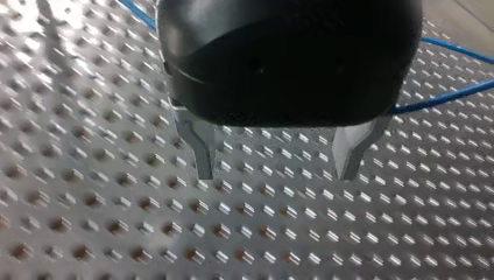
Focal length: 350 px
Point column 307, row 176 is 0.0 inches above the table.
